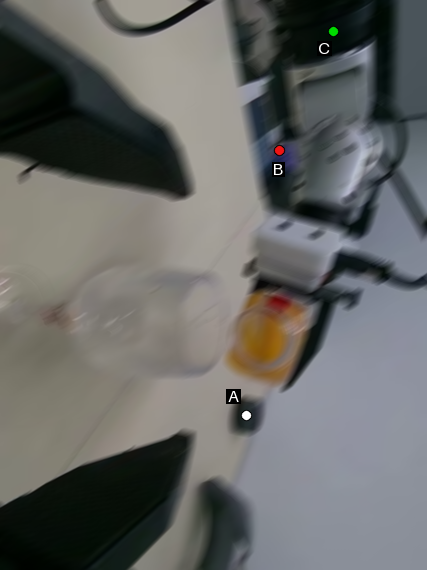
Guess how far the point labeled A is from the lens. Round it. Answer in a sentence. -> Its depth is about 64 cm.
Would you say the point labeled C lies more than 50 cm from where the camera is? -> no
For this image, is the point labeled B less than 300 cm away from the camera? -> yes
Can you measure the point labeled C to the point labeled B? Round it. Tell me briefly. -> approx 96 cm
